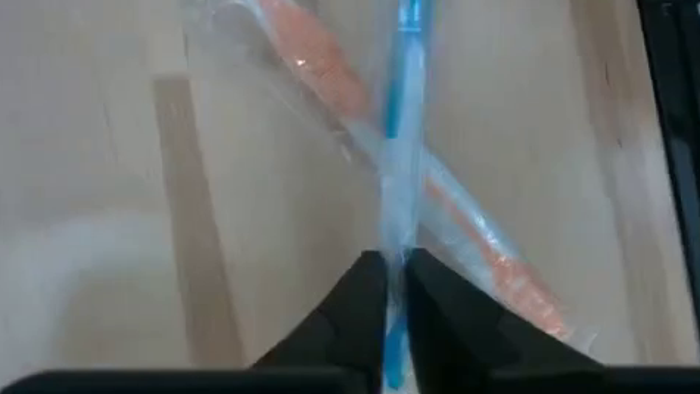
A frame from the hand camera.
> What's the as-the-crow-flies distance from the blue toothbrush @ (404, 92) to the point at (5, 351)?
around 11.7 centimetres
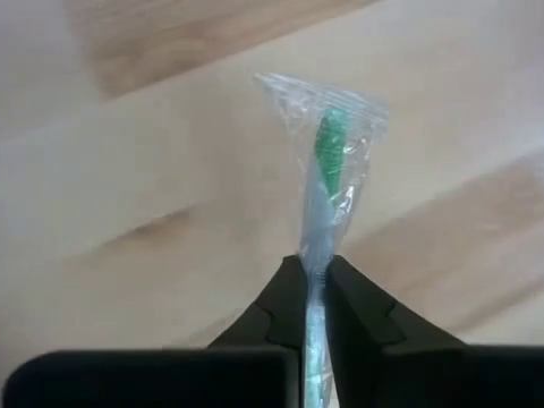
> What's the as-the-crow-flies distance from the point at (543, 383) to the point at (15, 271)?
around 14.7 centimetres
